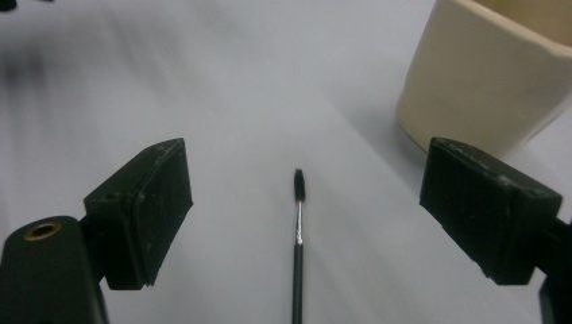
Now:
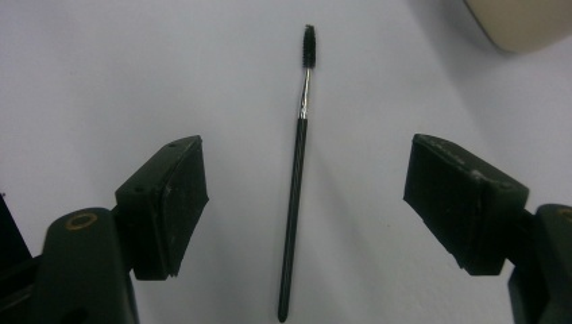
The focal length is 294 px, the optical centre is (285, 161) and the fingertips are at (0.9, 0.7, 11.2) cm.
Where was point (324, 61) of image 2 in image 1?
[313, 195]
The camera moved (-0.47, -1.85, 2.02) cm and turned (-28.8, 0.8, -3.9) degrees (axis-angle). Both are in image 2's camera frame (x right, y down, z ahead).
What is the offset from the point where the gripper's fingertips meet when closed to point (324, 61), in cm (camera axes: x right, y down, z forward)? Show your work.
Same point in image 1: (313, 195)
Lens distortion: small
Corrected for the turn = (313, 195) rotated by (28.8, -0.8, 3.9) degrees = (313, 43)
Parallax in y = 43 - 61 = -18 px
Pixels from centre = 43 - 161 = -118 px
Depth = (focal length · move down - pixels from centre · move ahead) / parallax = (294 · (-1.85) - (-118) · 2.02) / (-18) = (-543.9 - (-238.36)) / (-18) = -305.54 / (-18) = 17.0 cm
Right of the camera = (x - centre x) · depth / focal length = (324 - 285) · 17.0 / 294 = 2.3 cm
Down from the camera = (y - centre y) · depth / focal length = (61 - 161) · 17.0 / 294 = -5.8 cm
Offset = (right, down, depth) - fingertips = (2.3, -5.8, 17.0) - (0.9, 0.7, 11.2) = (1.4, -6.5, 5.8) cm
Between the fingers? no
